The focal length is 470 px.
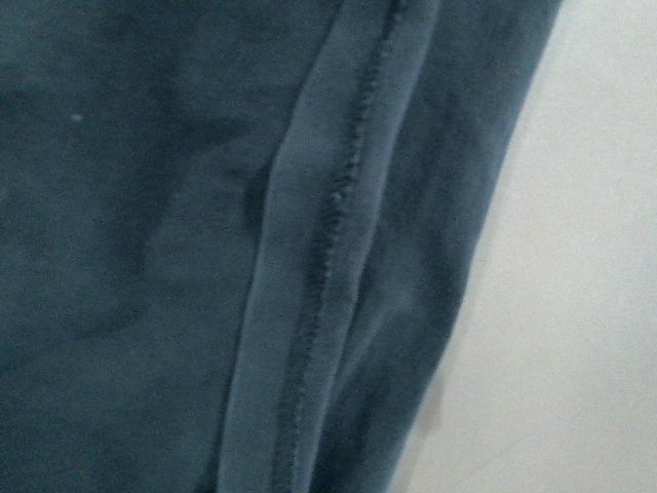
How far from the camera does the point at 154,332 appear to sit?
0.447 feet

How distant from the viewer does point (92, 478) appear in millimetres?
130

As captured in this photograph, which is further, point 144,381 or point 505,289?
point 505,289

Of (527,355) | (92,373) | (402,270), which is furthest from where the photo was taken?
(527,355)

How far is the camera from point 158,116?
0.137 metres

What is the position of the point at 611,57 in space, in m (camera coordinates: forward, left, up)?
(0.181, -0.108, 0.072)

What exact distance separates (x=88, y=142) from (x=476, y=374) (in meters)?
0.149

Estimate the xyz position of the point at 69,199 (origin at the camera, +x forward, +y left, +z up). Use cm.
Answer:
(13.0, 7.1, 1.2)

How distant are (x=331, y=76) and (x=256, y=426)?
11.0cm

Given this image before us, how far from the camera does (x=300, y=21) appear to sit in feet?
0.484

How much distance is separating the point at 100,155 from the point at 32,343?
55mm

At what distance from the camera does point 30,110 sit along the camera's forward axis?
5.08 inches

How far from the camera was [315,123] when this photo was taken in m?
0.149

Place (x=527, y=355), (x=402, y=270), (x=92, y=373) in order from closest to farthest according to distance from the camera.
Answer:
(x=92, y=373)
(x=402, y=270)
(x=527, y=355)

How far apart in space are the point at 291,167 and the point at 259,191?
0.040 feet

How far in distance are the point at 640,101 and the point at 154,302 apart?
0.642 ft

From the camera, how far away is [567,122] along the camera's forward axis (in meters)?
0.177

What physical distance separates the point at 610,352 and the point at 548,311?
38mm

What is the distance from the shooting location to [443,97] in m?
0.163

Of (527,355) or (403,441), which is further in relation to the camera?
(527,355)

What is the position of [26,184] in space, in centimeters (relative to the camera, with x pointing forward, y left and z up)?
(12.8, 8.2, 1.6)

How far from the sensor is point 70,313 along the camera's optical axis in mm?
131

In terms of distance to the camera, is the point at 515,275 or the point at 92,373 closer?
the point at 92,373
